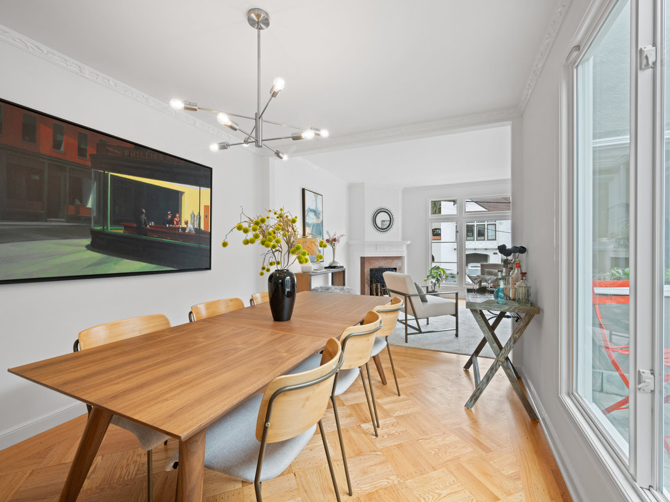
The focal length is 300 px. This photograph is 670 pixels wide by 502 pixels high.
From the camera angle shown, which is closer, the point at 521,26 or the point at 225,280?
the point at 521,26

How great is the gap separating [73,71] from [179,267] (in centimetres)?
166

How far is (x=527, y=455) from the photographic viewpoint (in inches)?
67.2

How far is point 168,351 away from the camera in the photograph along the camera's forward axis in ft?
4.31

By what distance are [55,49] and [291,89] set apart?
63.2 inches

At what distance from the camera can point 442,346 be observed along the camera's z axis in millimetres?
3556

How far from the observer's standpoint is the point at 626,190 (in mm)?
1055

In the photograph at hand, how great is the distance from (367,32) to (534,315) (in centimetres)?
230

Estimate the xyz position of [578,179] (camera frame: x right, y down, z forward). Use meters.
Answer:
(1.26, -0.37, 1.55)

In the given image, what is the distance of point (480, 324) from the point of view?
2.30 m

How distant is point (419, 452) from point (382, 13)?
253cm

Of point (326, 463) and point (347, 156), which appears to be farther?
point (347, 156)

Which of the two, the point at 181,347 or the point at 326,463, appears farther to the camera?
the point at 326,463

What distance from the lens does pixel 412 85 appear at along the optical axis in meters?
2.50

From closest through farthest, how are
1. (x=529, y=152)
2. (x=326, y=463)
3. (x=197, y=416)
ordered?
1. (x=197, y=416)
2. (x=326, y=463)
3. (x=529, y=152)

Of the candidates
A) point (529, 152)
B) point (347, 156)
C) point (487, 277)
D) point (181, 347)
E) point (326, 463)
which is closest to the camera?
point (181, 347)

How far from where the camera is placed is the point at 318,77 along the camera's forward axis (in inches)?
93.3

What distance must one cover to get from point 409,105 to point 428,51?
2.58ft

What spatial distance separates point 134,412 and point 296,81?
2.43m

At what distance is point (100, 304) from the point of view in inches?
89.8

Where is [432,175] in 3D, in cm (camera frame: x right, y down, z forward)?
(192, -149, 590)

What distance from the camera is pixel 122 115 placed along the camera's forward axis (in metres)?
2.45

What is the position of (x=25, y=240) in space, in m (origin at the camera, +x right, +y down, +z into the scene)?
(-1.92, -0.07, 1.86)
